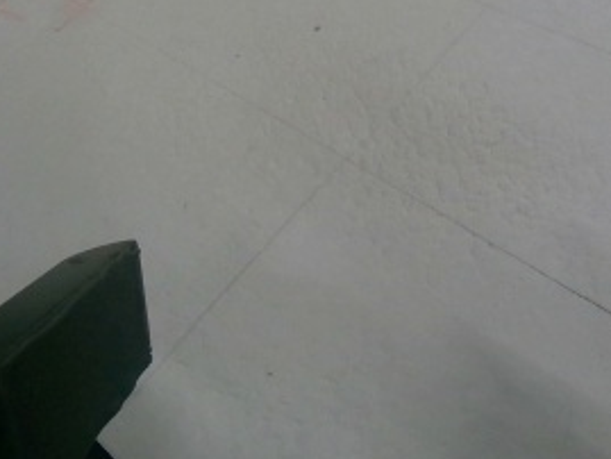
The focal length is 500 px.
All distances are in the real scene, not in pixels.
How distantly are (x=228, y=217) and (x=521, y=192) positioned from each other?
9.5 cm

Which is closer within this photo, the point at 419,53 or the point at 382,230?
the point at 382,230

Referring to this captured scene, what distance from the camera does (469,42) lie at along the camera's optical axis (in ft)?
0.608

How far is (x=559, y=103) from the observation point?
6.50 inches

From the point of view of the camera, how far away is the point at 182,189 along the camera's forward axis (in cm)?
17.3

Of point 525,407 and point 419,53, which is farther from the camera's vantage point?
point 419,53

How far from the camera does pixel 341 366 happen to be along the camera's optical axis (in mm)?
136

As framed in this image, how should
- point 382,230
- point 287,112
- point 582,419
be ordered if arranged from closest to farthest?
point 582,419
point 382,230
point 287,112

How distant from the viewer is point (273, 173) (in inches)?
6.69

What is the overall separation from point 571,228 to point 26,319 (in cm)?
14.0

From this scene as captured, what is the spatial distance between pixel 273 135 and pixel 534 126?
0.298 feet

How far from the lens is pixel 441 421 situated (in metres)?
0.125

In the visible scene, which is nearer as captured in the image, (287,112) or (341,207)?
(341,207)

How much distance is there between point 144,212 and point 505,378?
124 mm

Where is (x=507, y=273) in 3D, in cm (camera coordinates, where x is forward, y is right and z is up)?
(14.0, 5.9, -1.3)

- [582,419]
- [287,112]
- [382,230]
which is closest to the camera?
[582,419]

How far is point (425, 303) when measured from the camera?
14.0cm

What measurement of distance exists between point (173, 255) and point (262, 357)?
46 millimetres

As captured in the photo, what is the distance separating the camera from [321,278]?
0.490 ft

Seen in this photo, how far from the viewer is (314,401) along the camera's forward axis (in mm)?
133

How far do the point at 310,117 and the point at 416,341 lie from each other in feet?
0.293

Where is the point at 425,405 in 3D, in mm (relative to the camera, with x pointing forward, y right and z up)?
(127, 32, -46)

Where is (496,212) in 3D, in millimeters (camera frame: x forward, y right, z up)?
(150, 60, 5)
